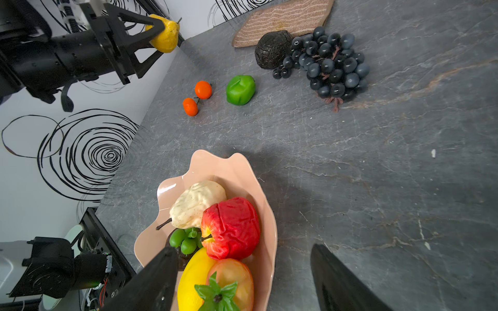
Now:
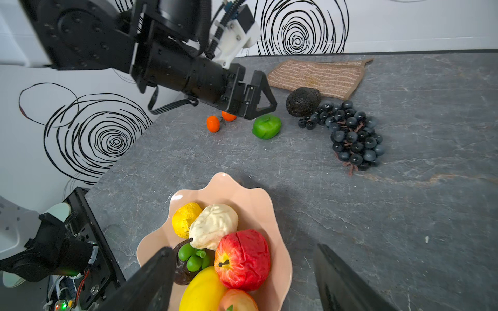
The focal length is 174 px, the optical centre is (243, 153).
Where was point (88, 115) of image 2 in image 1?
[75, 137]
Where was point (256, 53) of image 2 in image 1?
[222, 19]
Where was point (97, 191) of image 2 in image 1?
[104, 206]
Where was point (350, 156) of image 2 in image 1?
[330, 88]
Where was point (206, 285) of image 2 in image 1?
[199, 263]
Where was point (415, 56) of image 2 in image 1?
out of view
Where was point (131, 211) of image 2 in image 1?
[134, 215]
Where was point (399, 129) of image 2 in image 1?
[385, 40]
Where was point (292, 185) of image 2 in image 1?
[277, 142]
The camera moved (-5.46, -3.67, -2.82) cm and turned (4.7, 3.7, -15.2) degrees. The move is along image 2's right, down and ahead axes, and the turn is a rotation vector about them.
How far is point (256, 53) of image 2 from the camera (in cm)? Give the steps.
In image 1: (222, 19)
Lens distortion: small, but non-square pixels can throw off triangulation
Depth by eye ~ 70.4 cm
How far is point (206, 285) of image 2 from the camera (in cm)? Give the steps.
In image 1: (199, 263)
Lens distortion: small, but non-square pixels can throw off triangulation
Depth by eye ~ 22.6 cm
